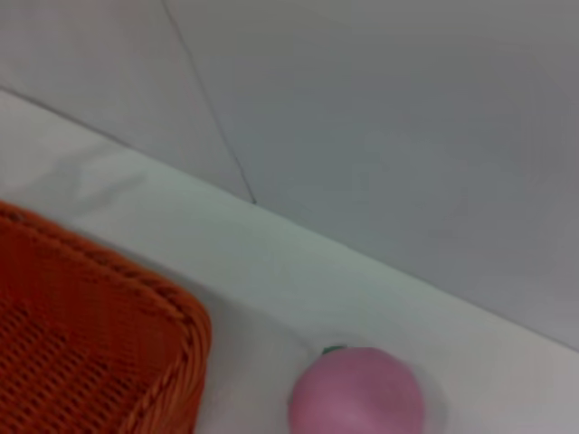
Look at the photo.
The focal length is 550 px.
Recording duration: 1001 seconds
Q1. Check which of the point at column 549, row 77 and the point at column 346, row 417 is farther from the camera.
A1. the point at column 346, row 417

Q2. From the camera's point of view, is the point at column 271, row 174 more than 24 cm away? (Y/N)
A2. Y

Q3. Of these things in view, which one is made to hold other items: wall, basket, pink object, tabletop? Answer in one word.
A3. Basket

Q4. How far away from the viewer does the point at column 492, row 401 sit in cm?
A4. 29.3 cm

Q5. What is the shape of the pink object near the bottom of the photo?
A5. Rounded, like a ball

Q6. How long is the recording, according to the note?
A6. The recording is 1001 seconds long.

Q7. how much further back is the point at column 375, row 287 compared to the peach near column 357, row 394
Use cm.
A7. 8.5 cm

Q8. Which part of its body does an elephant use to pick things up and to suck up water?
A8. An elephant uses its trunk.

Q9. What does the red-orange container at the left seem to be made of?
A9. It seems to be made of woven wicker or plastic strands.

